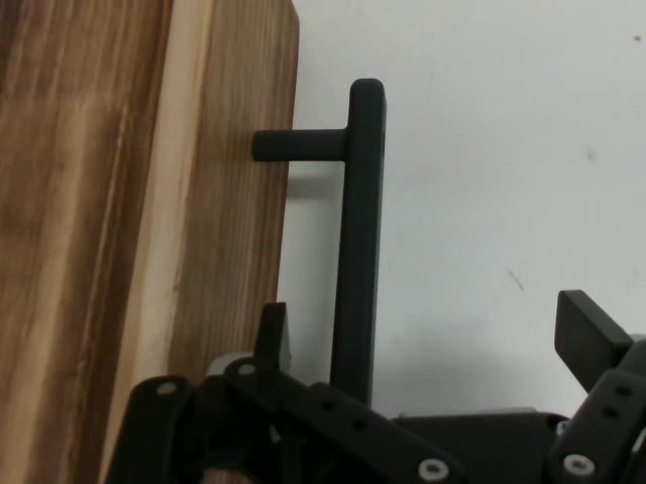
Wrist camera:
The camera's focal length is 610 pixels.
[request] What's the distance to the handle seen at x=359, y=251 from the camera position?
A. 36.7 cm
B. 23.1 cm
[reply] B
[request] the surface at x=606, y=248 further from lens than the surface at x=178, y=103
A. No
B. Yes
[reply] B
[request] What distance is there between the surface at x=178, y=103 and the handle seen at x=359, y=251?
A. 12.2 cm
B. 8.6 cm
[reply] B
